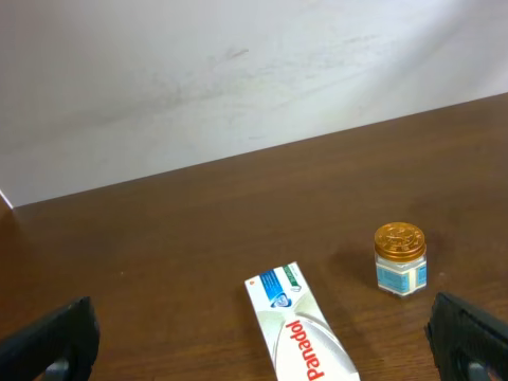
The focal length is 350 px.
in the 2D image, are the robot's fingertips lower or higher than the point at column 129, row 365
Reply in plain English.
In the 2D image, the robot's fingertips appear higher than the point at column 129, row 365.

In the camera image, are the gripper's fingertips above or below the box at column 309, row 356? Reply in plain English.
The gripper's fingertips appear above the box at column 309, row 356 in the camera image.

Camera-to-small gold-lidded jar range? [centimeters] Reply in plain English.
Along the camera's viewing axis, the small gold-lidded jar is 27.8 centimetres out.

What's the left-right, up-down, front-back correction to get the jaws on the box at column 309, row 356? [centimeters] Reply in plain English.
The TCP reaches the box at column 309, row 356 after a tool-frame translation of 3.0 centimetres to the right, 13.1 centimetres down and 9.0 centimetres forward.

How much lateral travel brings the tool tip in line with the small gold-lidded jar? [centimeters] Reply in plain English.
The TCP must translate sideways to align with the small gold-lidded jar, by 10.7 centimetres to the right.

